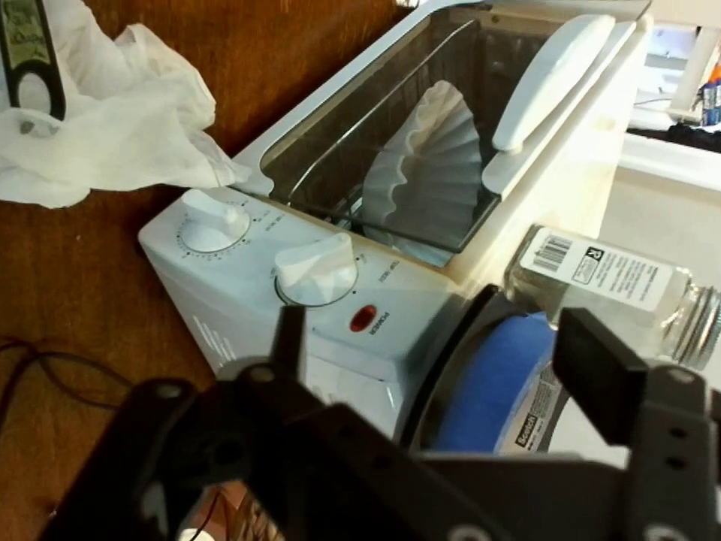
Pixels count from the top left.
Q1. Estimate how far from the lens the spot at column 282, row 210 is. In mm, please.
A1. 318 millimeters

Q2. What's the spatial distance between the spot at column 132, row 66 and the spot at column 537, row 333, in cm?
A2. 23.8 centimeters

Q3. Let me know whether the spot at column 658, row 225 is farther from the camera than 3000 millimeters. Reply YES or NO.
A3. NO

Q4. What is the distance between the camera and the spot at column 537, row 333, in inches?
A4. 10.7 inches

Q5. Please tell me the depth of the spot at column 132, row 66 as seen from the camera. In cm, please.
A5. 26.8 centimeters

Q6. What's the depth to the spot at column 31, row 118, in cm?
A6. 22.3 centimeters

